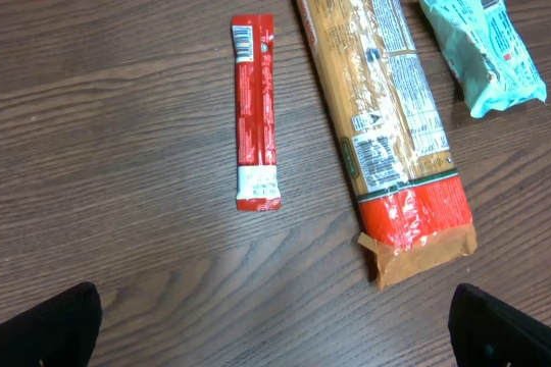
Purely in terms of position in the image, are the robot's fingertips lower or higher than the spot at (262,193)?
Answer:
Lower.
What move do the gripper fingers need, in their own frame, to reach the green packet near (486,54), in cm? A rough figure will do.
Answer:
17cm right, 5cm up and 21cm forward.
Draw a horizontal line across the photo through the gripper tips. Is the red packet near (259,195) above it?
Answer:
Yes.
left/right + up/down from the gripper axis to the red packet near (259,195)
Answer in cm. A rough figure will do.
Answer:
1cm left and 5cm down.
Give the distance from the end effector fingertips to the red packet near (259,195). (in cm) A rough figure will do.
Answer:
Approximately 16cm.
